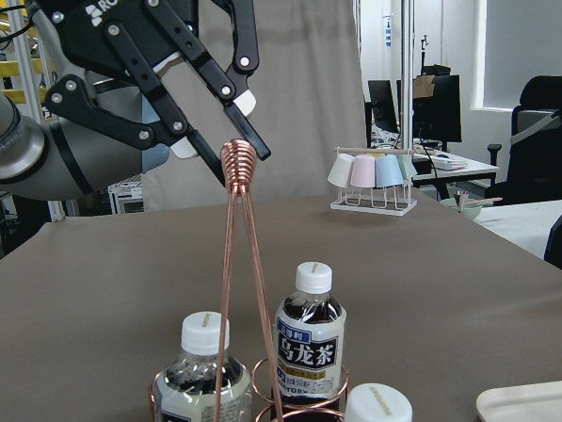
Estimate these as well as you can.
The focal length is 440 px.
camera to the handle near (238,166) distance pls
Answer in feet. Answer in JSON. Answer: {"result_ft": 0.7}
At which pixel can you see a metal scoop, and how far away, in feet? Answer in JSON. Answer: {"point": null, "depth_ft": null}
